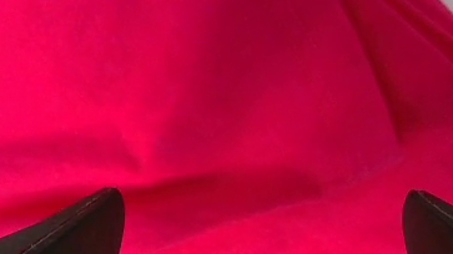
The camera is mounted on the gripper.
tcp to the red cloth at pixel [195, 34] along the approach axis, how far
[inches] Around 1.9 inches.
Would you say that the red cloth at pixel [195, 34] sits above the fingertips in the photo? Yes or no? Yes.
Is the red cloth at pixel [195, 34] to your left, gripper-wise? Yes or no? Yes.
